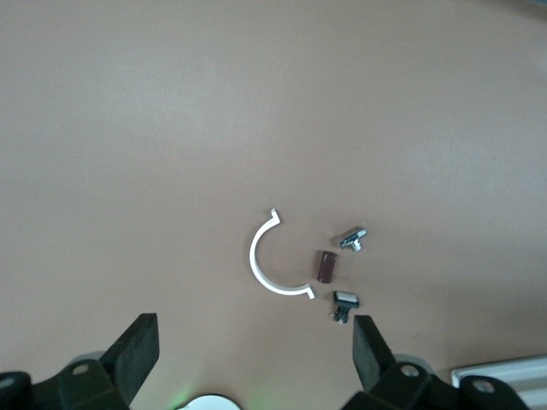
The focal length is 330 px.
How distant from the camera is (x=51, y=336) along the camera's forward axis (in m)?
0.728

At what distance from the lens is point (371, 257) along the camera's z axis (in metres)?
0.685

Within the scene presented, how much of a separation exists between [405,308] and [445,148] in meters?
0.341

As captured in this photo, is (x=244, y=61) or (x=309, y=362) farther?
(x=309, y=362)

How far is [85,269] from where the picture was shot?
0.703 meters

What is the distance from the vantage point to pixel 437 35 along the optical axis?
617mm

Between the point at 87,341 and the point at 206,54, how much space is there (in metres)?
0.662

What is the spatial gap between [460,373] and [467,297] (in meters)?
0.165

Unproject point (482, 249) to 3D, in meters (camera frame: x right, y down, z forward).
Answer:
(0.425, 0.085, 0.678)

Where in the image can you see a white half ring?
(254,260)

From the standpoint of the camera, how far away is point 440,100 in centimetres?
63.5

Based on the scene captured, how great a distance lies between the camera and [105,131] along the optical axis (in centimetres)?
65.8

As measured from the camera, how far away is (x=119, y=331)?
72.3 cm

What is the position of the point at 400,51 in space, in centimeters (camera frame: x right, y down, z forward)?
(23.5, -29.8, 62.3)

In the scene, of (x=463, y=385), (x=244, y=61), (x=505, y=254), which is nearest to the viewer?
(x=463, y=385)

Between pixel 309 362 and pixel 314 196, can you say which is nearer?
pixel 314 196

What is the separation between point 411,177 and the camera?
2.160 feet
